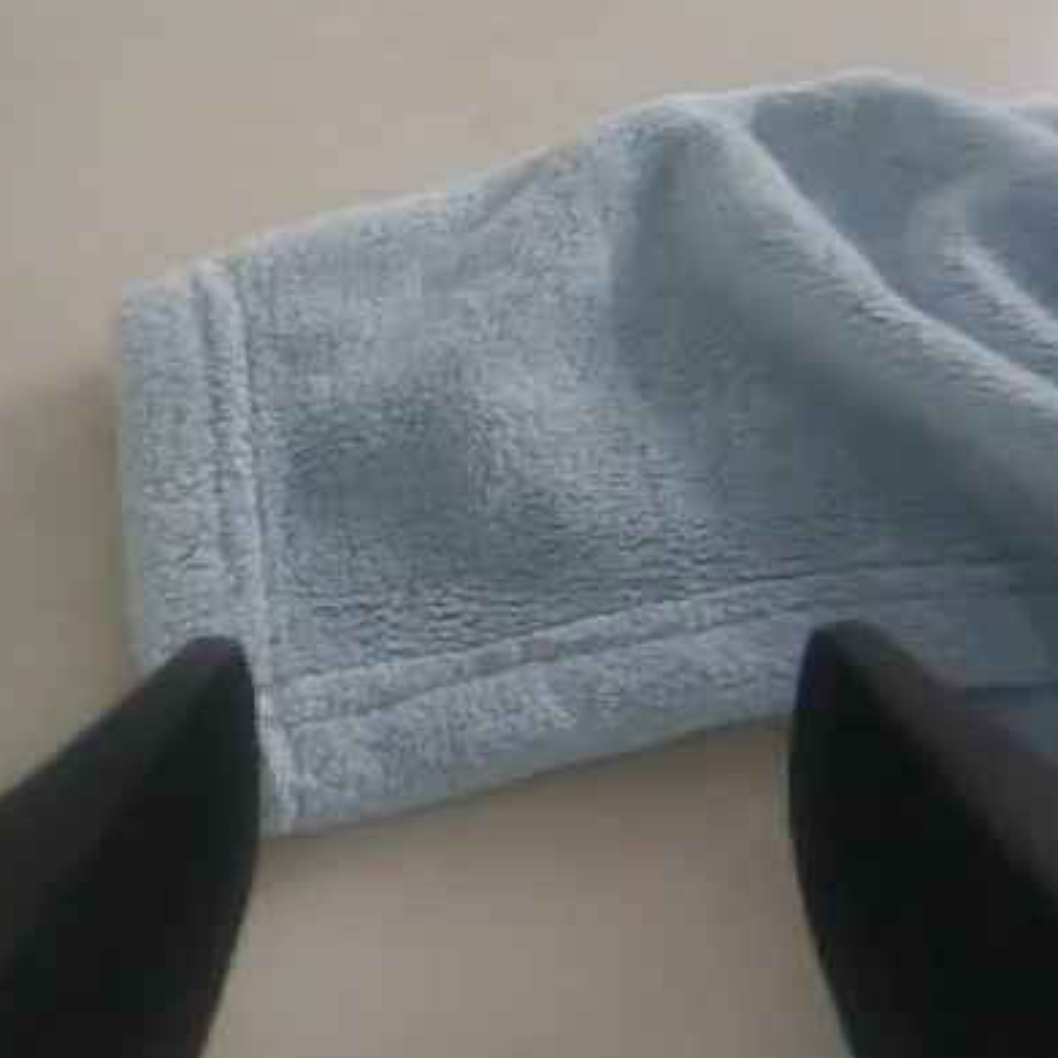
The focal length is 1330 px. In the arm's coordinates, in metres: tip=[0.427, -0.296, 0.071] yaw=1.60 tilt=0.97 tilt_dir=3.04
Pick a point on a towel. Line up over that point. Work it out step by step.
Towel: pixel (523, 453)
Spot straight below the gripper: (425, 995)
Gap right in the image ≈ 0.014 m
Gap up in the image ≈ 0.093 m
Image right, in the arm's axes = (cos(yaw), sin(yaw)) = (cos(1.60), sin(1.60)) = (-0.029, 1.000)
Image up, in the arm's axes = (-sin(yaw), cos(yaw)) = (-1.000, -0.029)
Move = gap right · image right + gap up · image up = 0.014 · (-0.029, 1.000) + 0.093 · (-1.000, -0.029) = (-0.093, 0.011) m
Goal = tip + move = (0.427, -0.296) + (-0.093, 0.011) = (0.334, -0.285) m
Distance to move = √((-0.093)² + 0.011²) = 0.094 m
Already lined up (within 0.02 m)? 0.094 ≥ 0.02, so no
